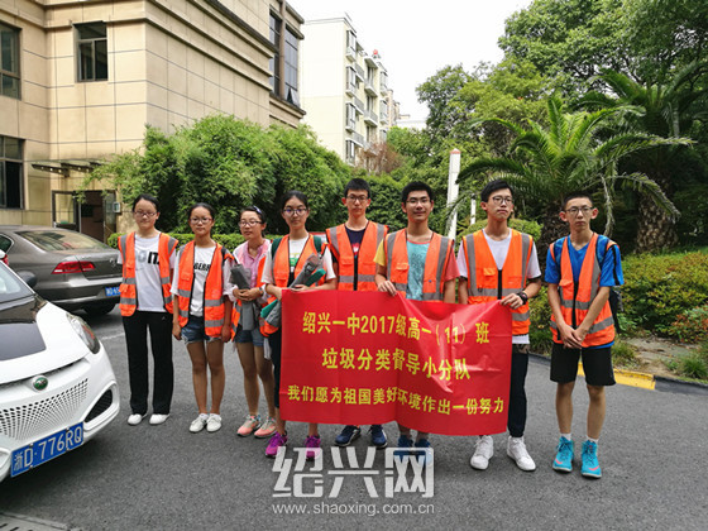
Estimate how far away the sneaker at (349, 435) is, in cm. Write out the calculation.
Edge pixels: (357, 426), (338, 446)
Real span parallel to the image plane ≈ 19.3 cm
Span in pixels = √((357 − 338)² + (446 − 426)²) = 28 px
Focal length ≈ 550 px
Distance = focal length × real span ÷ span in pixels = 550 × 19.3 ÷ 28 = 379.1 cm
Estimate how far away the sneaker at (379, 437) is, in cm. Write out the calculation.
Edge pixels: (377, 424), (379, 449)
Real span parallel to the image plane ≈ 17.1 cm
Span in pixels = √((379 − 377)² + (449 − 424)²) = 25 px
Distance = focal length × real span ÷ span in pixels = 550 × 17.1 ÷ 25 = 376.2 cm
